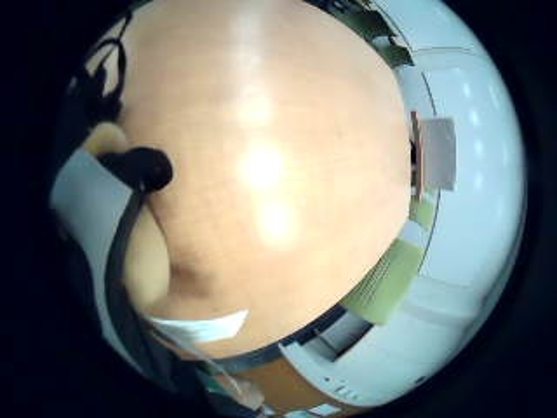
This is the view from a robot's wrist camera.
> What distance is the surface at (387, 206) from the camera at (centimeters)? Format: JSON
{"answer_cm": 10.3}
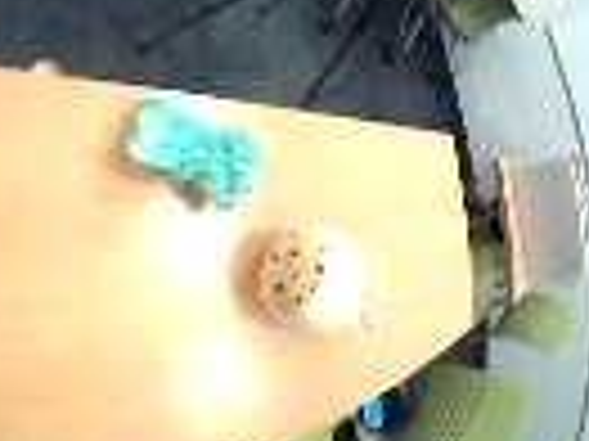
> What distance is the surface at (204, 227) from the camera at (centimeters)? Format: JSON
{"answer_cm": 34.9}
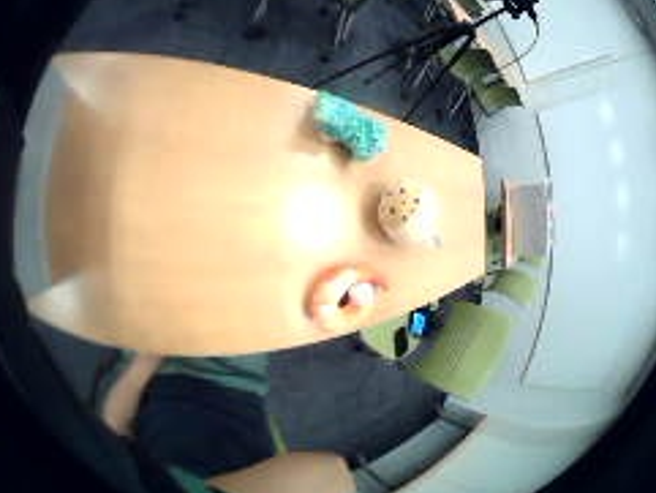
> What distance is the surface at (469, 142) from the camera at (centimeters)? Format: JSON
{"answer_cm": 176.1}
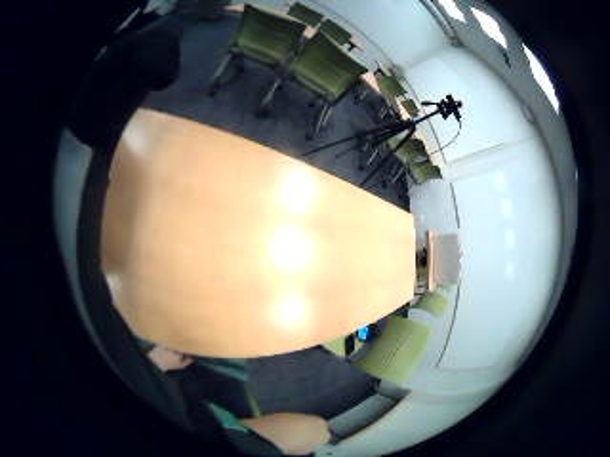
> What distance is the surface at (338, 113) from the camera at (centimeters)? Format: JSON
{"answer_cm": 149.4}
